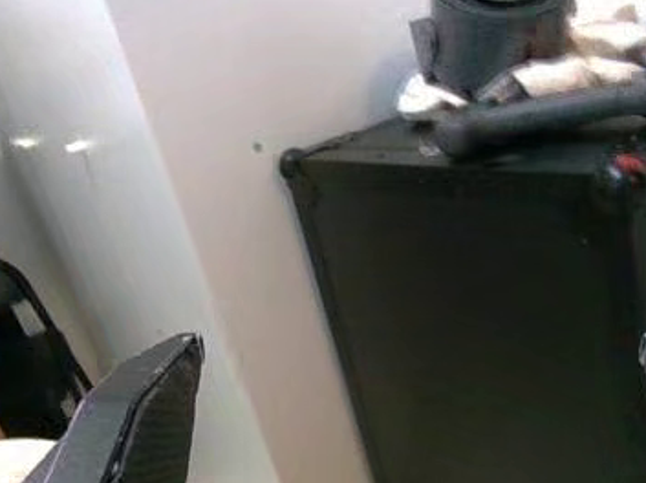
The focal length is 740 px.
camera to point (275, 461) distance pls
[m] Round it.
0.97 metres

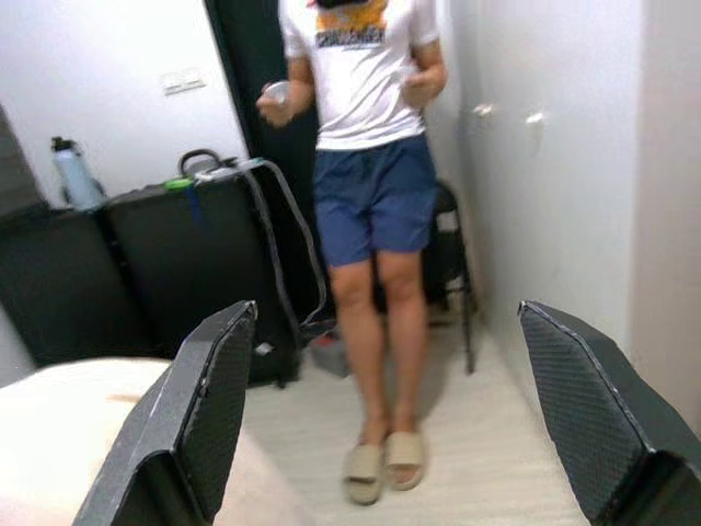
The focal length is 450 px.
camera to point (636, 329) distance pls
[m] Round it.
0.67 metres

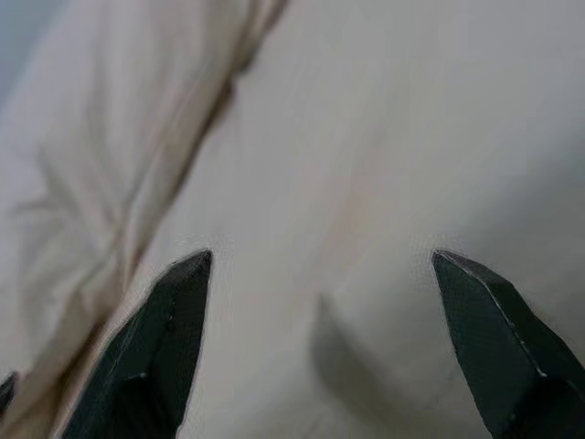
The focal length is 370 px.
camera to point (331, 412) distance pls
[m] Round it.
0.15 metres

